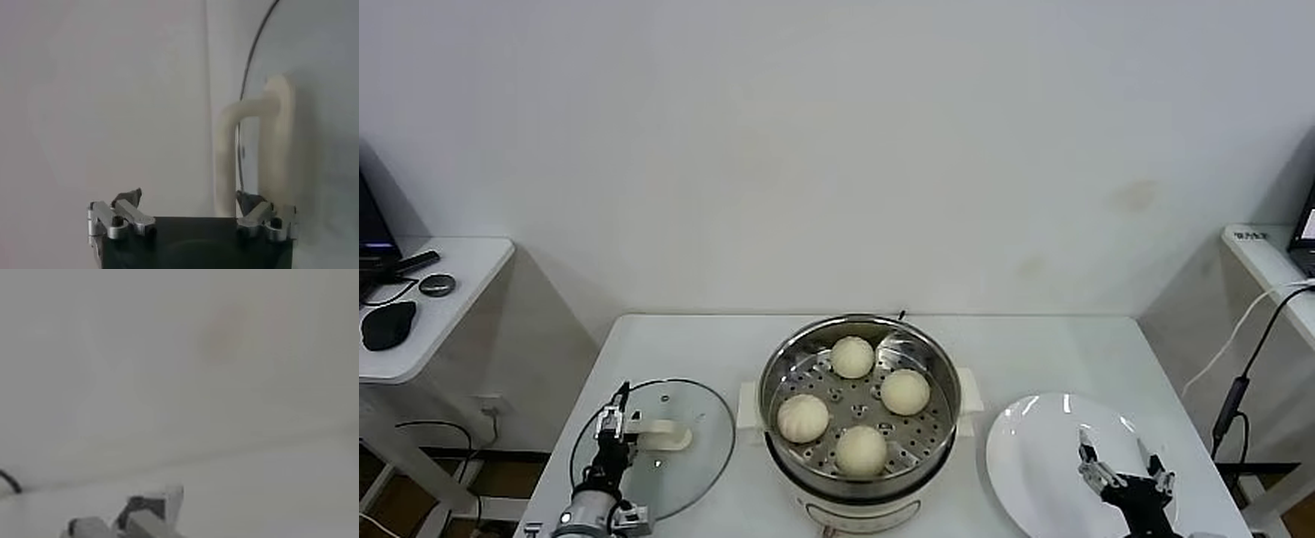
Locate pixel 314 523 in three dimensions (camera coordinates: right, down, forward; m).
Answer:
(0.110, 0.097, 0.442)

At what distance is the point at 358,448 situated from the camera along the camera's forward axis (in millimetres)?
548

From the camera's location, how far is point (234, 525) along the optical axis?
469mm

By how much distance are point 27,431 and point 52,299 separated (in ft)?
0.468

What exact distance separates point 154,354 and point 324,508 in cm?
23.5

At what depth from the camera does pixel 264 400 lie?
23.16 inches

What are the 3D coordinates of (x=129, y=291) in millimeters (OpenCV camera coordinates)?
(-48, -112, 563)

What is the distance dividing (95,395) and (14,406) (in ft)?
0.277

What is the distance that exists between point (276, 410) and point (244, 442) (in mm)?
49

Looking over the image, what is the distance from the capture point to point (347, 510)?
17.65 inches

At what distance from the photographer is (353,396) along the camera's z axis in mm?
582

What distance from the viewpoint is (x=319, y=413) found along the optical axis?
58.9cm

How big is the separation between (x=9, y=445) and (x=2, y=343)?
0.109m

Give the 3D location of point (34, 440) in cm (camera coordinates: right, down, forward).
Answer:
(-14.9, 3.7, 61.7)

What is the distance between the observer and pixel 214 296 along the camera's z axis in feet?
1.832

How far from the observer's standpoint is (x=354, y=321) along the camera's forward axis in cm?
55.8

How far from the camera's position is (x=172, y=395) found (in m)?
0.593

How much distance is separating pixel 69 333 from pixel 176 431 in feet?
0.490
